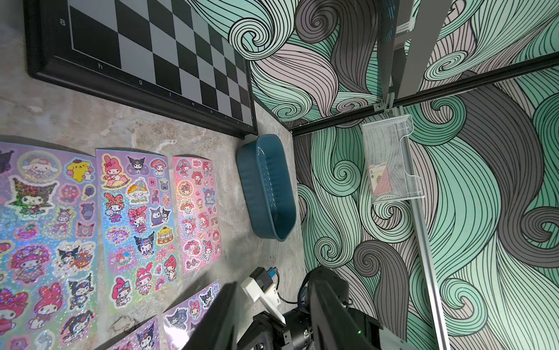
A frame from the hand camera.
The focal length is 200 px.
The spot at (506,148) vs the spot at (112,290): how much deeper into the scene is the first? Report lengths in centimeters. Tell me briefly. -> About 39.8 cm.
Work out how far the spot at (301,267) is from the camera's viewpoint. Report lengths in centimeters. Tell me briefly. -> The spot at (301,267) sits about 73.9 cm away.
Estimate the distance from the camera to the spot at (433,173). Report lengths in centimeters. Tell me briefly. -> I'd estimate 68.9 cm.
